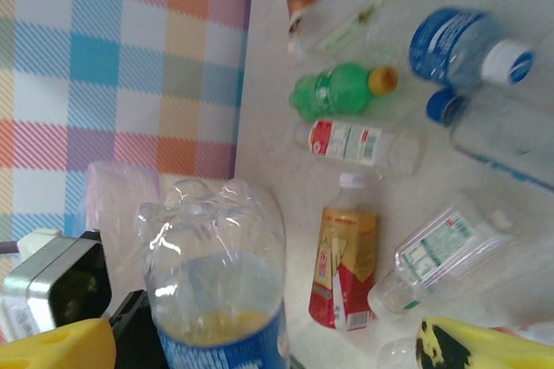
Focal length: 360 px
1. Side of the green bottle with respect to the end effector: left or right?
A. left
B. right
B. right
2. would 77 cm of forward travel leave the gripper short of the green bottle
A. No
B. Yes
A. No
3. Quick one: is the barcode label at pixel (x=357, y=319) leftward of the tool tip?
A. No
B. Yes
A. No
4. How much farther forward along the gripper's pointing direction is the barcode label at pixel (x=357, y=319) than the fingertips?
A. 8.6 cm
B. 12.1 cm
C. 24.1 cm
D. 17.1 cm
C. 24.1 cm
5. Give the up/down error between the gripper's forward axis and the green bottle, measured in the wrist camera view.
Up 0.4 cm.
